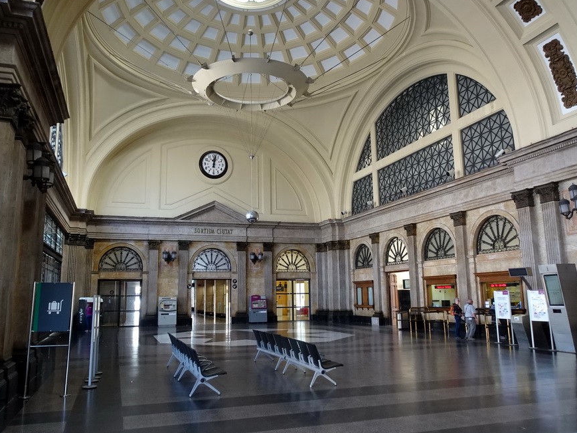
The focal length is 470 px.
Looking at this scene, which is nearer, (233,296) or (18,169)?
(18,169)

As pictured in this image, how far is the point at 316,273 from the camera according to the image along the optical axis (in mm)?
25135

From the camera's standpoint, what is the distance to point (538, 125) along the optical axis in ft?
42.7

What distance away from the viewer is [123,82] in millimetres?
18904

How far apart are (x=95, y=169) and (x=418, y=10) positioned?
578 inches

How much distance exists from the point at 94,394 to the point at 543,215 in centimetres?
1158

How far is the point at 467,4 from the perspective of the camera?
41.5 ft

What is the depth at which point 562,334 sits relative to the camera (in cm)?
1133

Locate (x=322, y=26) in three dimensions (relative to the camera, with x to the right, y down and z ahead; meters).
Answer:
(1.31, -7.36, 18.21)

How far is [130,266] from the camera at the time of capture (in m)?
22.3

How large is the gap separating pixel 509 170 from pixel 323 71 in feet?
30.2

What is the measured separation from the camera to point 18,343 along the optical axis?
7.81 metres

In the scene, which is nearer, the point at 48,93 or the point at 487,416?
the point at 487,416

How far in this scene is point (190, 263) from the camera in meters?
23.0

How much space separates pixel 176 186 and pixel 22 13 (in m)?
17.4

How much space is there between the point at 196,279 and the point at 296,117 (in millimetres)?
9229

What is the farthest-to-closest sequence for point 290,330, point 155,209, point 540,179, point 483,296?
point 155,209 > point 290,330 > point 483,296 > point 540,179

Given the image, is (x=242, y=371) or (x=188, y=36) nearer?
(x=242, y=371)

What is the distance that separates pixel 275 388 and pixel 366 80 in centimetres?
1592

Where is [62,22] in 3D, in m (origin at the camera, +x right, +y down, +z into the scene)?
(-4.59, -3.93, 9.44)

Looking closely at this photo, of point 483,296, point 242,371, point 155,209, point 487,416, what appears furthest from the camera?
point 155,209

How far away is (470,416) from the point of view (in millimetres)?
5534

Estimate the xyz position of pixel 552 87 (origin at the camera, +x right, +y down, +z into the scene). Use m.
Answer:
(7.04, -3.45, 12.72)
